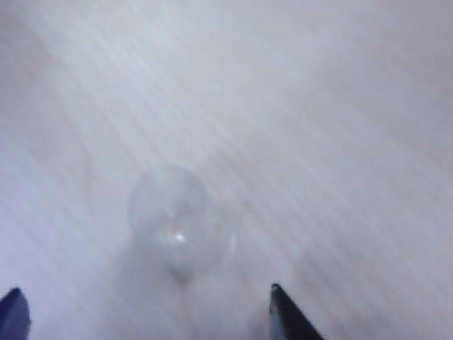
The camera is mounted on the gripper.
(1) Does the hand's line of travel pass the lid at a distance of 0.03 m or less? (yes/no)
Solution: Yes.
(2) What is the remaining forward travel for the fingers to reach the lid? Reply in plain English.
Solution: Roughly 0.036 m ahead of the tips.
